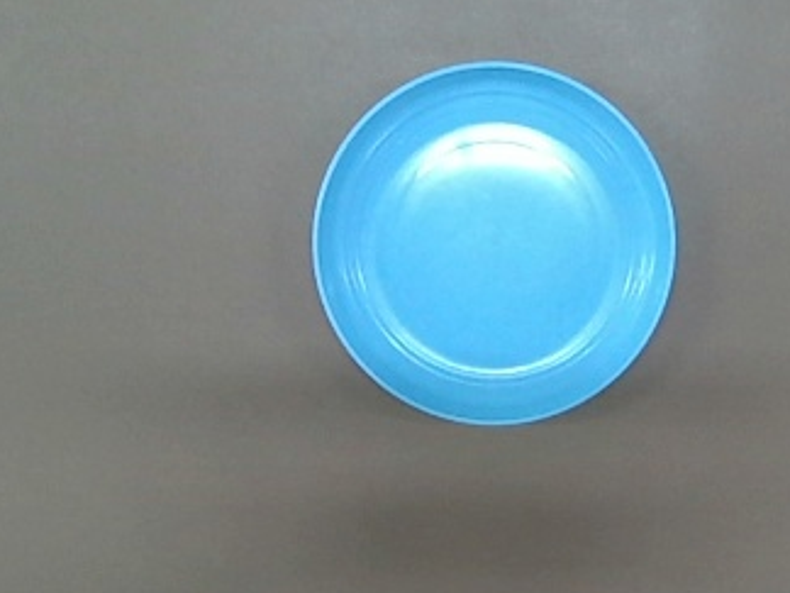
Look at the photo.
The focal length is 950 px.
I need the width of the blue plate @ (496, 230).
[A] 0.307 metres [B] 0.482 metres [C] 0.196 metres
C
